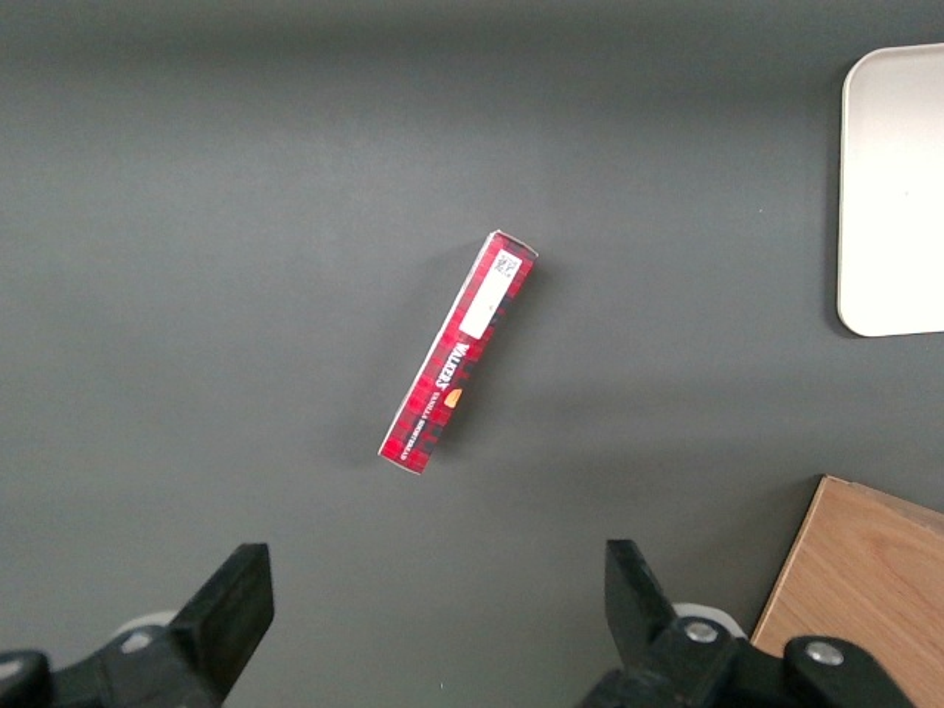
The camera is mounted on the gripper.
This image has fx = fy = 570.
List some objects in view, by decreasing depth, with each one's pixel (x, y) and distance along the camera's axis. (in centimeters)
- white plastic tray: [891, 264]; 54.8 cm
- red plaid Walkers box: [502, 266]; 45.8 cm

